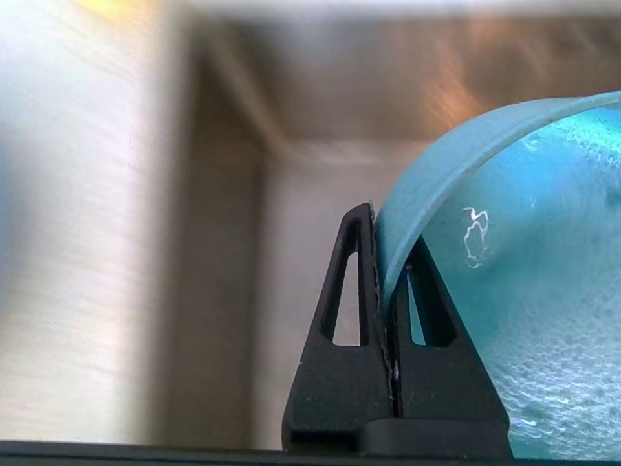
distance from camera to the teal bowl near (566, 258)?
14.6 cm.
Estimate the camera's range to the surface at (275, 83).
32.0 cm.
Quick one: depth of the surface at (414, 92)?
32.3 cm.
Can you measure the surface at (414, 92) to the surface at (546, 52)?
9.3 cm.
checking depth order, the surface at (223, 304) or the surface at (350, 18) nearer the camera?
The surface at (350, 18).
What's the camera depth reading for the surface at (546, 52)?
26.8 cm.
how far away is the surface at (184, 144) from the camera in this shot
23.7 cm.
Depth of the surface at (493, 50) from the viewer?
27.0 cm.
